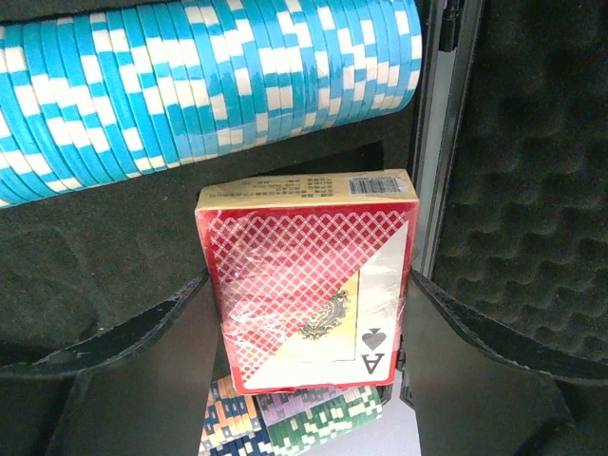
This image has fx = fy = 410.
Q: Quick one: depth of pixel (551, 276)? Report lengths in cm. Return JSON.
A: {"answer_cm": 19.3}
Q: Need depth of pixel (114, 407) from the camera. Report lengths in cm. Return JSON.
A: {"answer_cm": 6.5}
Q: Which sits in front relative to the camera, pixel (425, 427) or pixel (16, 265)? Return JSON.
A: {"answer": "pixel (425, 427)"}
Q: In terms of distance to the camera, which is greater: pixel (38, 98) or pixel (299, 431)? Return JSON.
A: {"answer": "pixel (299, 431)"}
Q: If I'm looking through this camera, how far away is pixel (350, 36)? Report lengths in cm. Return JSON.
A: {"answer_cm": 9.9}
Q: Pixel (425, 427) to pixel (551, 276), how far? Report lengths in cm. Return JSON.
A: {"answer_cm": 12.4}
Q: how far pixel (350, 36) from pixel (16, 265)
Report lengths in cm. Return JSON.
A: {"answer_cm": 12.5}
